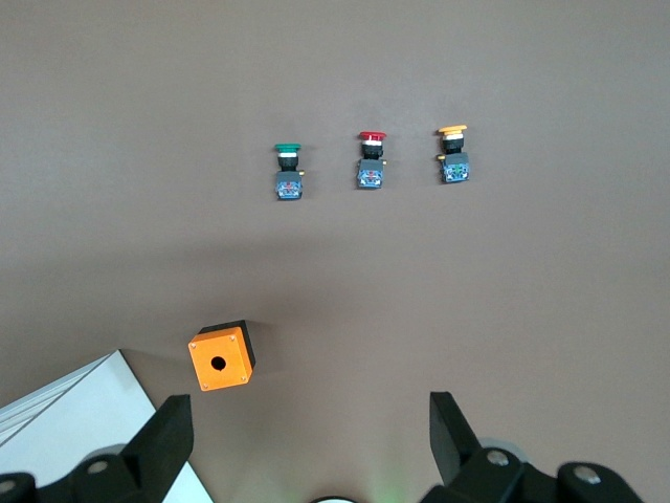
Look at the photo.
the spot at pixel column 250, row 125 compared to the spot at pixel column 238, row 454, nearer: The spot at pixel column 250, row 125.
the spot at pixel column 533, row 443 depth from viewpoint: 68.1 cm.
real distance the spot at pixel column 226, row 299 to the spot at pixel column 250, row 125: 26.5 cm.
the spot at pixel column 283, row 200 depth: 60.3 cm.
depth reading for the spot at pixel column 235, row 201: 60.4 cm.
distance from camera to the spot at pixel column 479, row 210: 60.6 cm.
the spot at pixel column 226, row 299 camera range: 63.1 cm.
